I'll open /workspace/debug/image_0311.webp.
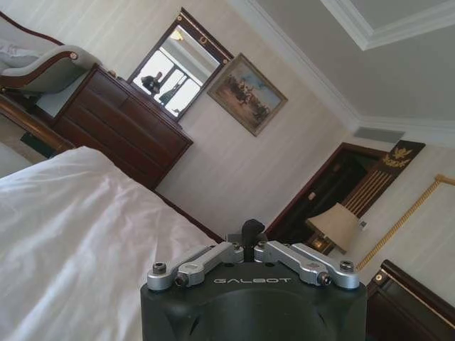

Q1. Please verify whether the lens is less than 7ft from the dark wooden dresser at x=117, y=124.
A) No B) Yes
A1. A)

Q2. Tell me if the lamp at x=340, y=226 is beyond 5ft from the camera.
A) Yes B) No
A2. A)

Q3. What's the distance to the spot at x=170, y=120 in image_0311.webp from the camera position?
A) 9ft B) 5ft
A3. A)

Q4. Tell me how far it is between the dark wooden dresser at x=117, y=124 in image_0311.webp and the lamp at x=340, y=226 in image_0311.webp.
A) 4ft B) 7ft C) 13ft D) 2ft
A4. B)

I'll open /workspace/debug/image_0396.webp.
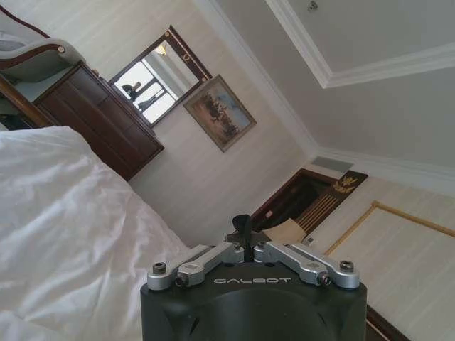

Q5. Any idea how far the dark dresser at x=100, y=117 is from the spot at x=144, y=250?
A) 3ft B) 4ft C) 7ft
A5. C)

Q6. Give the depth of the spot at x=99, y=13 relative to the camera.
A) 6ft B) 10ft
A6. B)

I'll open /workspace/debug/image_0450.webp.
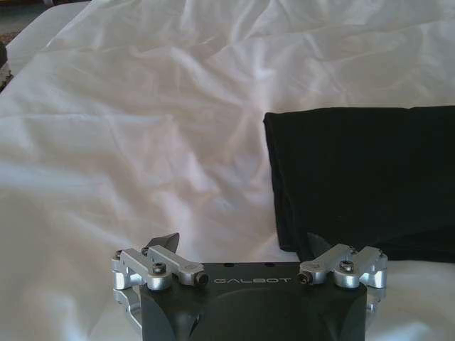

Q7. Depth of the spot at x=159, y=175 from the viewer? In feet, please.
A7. 1ft

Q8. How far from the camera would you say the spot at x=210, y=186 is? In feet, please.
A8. 1ft

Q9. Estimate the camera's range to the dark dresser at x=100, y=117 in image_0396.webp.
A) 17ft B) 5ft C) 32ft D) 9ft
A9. D)

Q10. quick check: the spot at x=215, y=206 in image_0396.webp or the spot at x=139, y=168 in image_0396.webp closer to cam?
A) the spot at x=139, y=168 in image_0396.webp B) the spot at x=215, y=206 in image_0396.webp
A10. A)

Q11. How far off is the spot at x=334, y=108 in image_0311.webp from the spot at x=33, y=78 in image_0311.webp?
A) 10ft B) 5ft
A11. A)

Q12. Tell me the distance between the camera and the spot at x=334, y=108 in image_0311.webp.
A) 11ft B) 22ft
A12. A)

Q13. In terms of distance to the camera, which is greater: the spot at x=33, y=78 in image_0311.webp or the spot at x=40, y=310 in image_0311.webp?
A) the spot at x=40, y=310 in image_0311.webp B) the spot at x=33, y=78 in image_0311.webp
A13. B)

